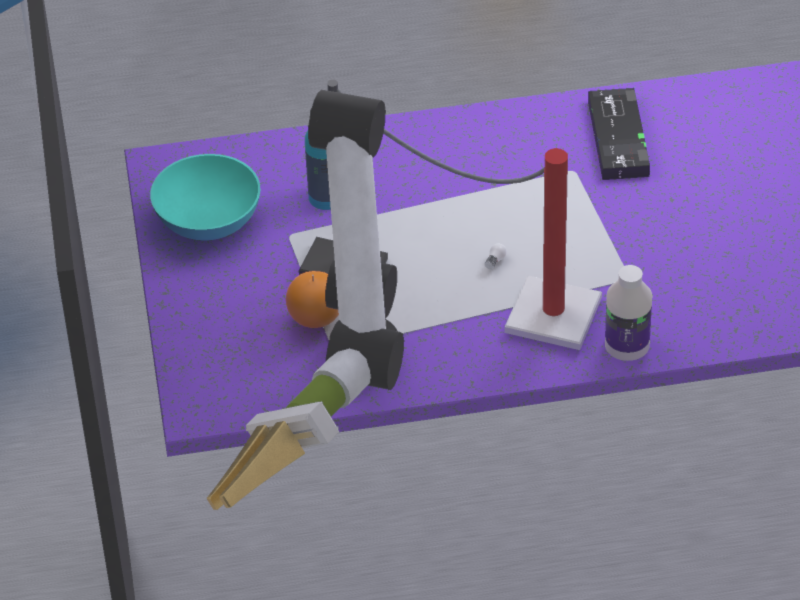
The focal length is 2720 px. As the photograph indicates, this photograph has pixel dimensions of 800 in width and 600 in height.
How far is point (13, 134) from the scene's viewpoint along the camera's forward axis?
5.09 m

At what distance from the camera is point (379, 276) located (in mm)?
3170

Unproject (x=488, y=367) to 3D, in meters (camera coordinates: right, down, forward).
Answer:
(0.114, 0.087, 3.514)

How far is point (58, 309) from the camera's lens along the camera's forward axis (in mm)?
4766

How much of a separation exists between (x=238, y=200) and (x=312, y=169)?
121 mm

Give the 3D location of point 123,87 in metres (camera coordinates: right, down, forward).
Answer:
(-0.526, -0.404, 5.175)

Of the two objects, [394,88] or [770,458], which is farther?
[394,88]

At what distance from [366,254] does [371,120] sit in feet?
0.52

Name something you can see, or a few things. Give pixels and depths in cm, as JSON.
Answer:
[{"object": "bottle", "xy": [628, 315], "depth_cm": 345.6}, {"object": "bowl", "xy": [205, 196], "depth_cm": 374.5}]

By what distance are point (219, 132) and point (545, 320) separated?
5.429ft

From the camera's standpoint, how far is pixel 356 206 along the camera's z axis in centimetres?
317.2

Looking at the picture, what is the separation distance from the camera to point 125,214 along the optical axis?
4930 mm

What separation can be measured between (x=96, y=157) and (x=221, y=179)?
4.386 ft

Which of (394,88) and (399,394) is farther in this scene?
(394,88)

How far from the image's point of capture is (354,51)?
5.23m

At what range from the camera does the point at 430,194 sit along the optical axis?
374.4cm

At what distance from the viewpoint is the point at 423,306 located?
3592 millimetres
